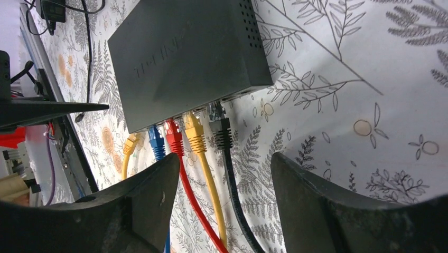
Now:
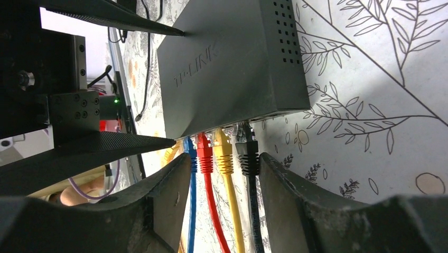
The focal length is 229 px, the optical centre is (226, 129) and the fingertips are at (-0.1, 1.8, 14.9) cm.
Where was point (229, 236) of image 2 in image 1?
[203, 213]
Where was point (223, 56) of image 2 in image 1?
[192, 43]
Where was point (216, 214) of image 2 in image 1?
[193, 195]
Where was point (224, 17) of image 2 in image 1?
[192, 7]
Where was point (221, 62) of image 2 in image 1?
[190, 49]
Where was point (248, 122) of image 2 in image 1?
[219, 102]
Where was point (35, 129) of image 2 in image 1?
out of view
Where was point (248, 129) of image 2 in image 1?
[219, 108]
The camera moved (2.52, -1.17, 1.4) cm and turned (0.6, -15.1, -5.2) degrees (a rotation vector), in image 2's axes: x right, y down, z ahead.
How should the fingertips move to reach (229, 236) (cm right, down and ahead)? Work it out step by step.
Match in image 1: (203, 213)
Lens distortion: small
Corrected for the turn = (203, 213) rotated by (-0.6, 15.1, 5.2) degrees = (256, 216)
Shift in x = 256 - 229 = 27 px
Pixels from centre = 256 - 226 = 30 px
Depth = (focal length * move right - pixels from centre * move ahead) / shift = (229 * 2.52 - 30 * 1.4) / 27 = (577.08 - 42) / 27 = 535.08 / 27 = 19.8 cm
Right of the camera ~ 0.2 cm
Down from the camera ~ 9.4 cm
From the fingertips = (right, down, depth) - fingertips = (0.2, 9.4, 19.8) - (-0.1, 1.8, 14.9) = (0.3, 7.6, 4.9) cm
Is that point where the fingertips would close? no
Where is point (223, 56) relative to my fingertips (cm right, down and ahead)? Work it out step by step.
Match in image 1: (192, 43)
Lens distortion: small
Corrected for the turn = (192, 43) rotated by (-0.6, 15.1, 5.2) degrees = (260, 46)
Shift in x = 260 - 223 = 37 px
Pixels from centre = 260 - 226 = 34 px
Depth = (focal length * move right - pixels from centre * move ahead) / shift = (229 * 2.52 - 34 * 1.4) / 37 = (577.08 - 47.6) / 37 = 529.48 / 37 = 14.3 cm
Right of the camera = (x - centre x) * depth / focal length = (223 - 226) * 14.3 / 229 = -0.2 cm
Down from the camera = (y - centre y) * depth / focal length = (56 - 129) * 14.3 / 229 = -4.6 cm
From the fingertips = (right, down, depth) - fingertips = (-0.2, -4.6, 14.3) - (-0.1, 1.8, 14.9) = (-0.1, -6.4, -0.6) cm
Is that point where the fingertips would close? no
